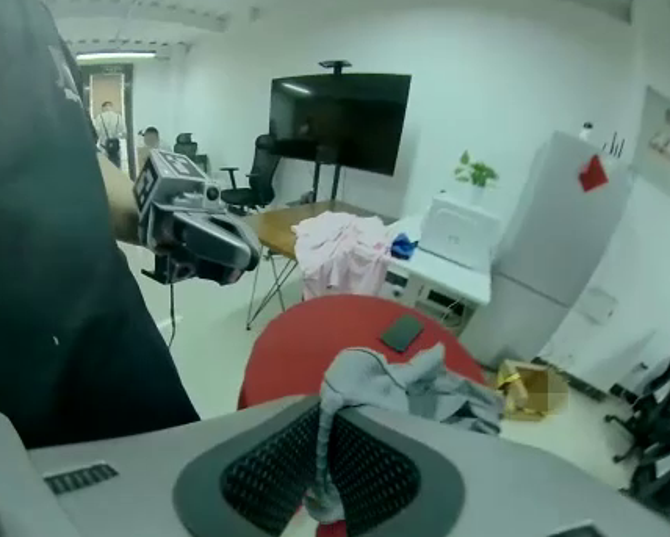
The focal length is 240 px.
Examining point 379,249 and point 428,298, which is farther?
point 428,298

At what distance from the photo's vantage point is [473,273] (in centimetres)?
97.7

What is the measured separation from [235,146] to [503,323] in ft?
11.598

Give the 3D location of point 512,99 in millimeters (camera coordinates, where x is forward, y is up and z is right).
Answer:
(1251, 1207, 1261)

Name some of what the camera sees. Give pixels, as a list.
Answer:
- grey garment (323,462)

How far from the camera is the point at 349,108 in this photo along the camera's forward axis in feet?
5.086

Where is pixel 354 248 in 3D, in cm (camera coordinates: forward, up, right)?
(101.5, 8.8, 8.4)

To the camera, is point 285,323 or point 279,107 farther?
point 279,107

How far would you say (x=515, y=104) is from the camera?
1252 millimetres

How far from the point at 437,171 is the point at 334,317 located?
65.16 inches

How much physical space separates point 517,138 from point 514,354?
1.510m

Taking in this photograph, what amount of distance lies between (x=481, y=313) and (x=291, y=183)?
2.233 meters

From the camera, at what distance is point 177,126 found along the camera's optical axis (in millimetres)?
3531

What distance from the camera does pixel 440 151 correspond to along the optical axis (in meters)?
1.692

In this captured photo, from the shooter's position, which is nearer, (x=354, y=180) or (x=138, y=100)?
(x=354, y=180)

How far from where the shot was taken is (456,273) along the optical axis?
948 millimetres

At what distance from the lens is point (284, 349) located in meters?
0.543

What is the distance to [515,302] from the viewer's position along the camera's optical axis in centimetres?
123.2
